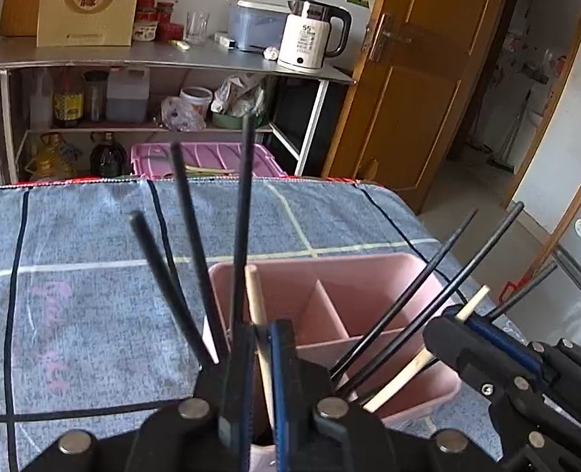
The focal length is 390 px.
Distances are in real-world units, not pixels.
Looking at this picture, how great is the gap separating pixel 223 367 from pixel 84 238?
334 millimetres

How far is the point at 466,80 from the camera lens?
160.9 centimetres

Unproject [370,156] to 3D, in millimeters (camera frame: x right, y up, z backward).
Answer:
(339, 334, -1580)

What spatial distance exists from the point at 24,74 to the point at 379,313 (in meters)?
1.271

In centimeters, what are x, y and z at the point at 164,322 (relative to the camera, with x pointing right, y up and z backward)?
(-10.8, -7.5, -31.5)

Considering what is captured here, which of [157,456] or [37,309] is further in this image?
[37,309]

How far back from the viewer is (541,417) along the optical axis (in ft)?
0.340

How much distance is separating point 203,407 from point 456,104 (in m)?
1.934

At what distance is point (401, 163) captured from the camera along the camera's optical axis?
68.42 inches

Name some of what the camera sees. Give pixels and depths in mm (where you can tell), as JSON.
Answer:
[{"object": "pink caddy", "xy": [365, 279], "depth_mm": 251}, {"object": "blue checked cloth", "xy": [15, 335], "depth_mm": 255}, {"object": "pale chopstick", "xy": [255, 297]}]

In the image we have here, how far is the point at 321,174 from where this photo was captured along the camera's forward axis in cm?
154.4

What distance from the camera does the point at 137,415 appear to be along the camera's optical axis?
0.806ft

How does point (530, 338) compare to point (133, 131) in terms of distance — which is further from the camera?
point (133, 131)

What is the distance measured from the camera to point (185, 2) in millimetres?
1227

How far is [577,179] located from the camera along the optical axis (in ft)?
7.100

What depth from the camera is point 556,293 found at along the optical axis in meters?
0.888

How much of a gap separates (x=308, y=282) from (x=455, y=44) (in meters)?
1.615

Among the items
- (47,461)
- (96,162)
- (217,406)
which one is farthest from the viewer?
(96,162)
